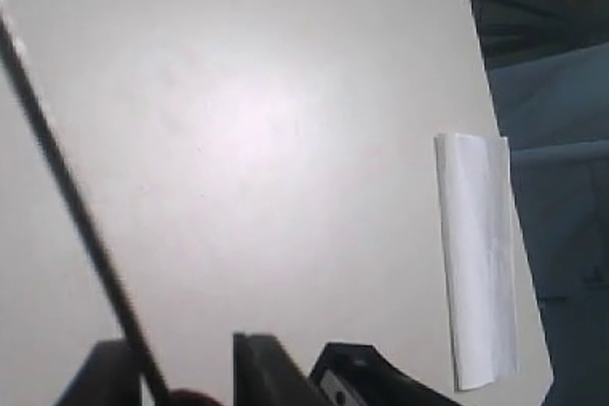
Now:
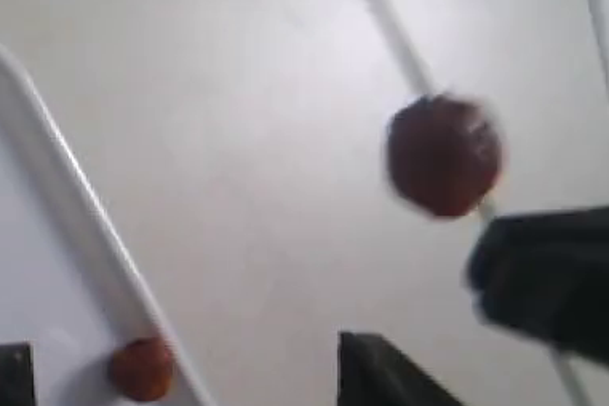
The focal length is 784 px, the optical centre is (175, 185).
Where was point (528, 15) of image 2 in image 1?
[380, 152]
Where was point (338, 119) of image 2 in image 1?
[199, 226]
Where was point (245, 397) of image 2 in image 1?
out of view
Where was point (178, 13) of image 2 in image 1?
[63, 107]
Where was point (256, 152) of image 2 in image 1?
[117, 250]
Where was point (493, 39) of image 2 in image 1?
[347, 169]
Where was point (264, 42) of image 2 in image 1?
[141, 145]
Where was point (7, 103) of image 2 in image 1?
out of view
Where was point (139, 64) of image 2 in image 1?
[17, 151]
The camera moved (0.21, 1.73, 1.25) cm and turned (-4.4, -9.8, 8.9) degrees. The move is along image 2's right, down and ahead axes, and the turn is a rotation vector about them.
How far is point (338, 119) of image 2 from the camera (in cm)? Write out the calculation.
In image 1: (199, 226)
Lens distortion: small
Corrected for the turn = (199, 226) rotated by (4.4, 9.8, -8.9) degrees = (336, 151)
Shift in y = 151 - 119 = 32 px
Pixels from centre = 151 - 185 = -34 px
Depth = (focal length · move down - pixels from centre · move ahead) / shift = (784 · 1.73 - (-34) · 1.25) / 32 = (1356.32 - (-42.5)) / 32 = 1398.82 / 32 = 43.7 cm
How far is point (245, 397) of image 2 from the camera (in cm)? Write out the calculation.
In image 1: out of view, so can't triangulate
Depth ≈ 35.8 cm
